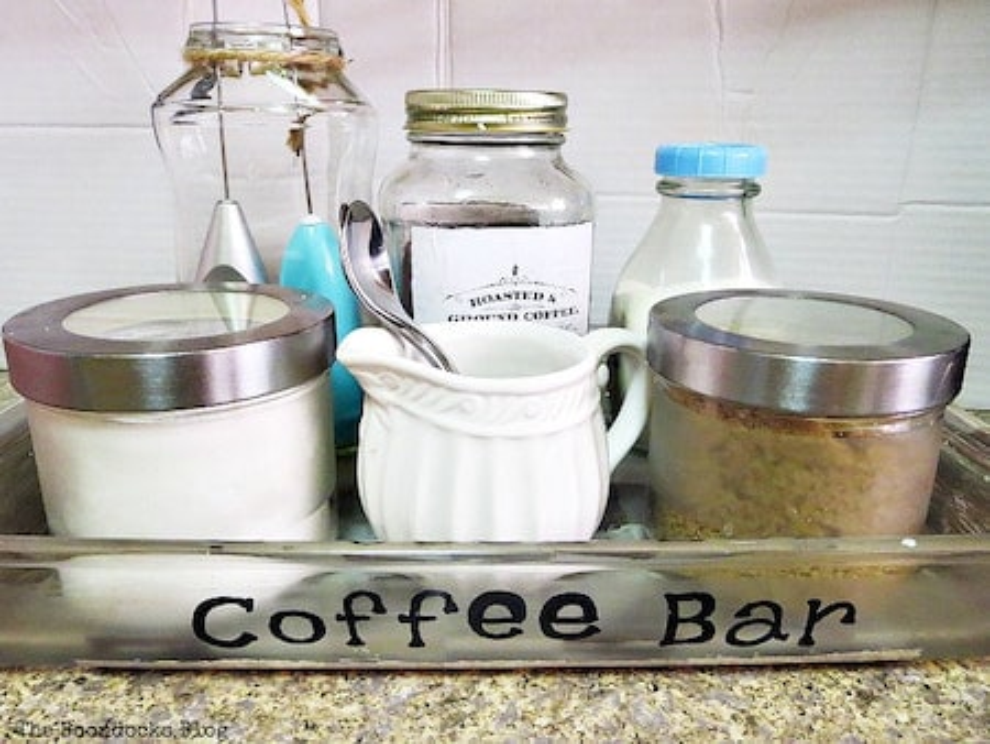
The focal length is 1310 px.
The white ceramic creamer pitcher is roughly 9.4 centimetres across.
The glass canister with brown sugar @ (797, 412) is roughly 10.1 centimetres across.
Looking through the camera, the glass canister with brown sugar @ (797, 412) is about 42.0 centimetres away.
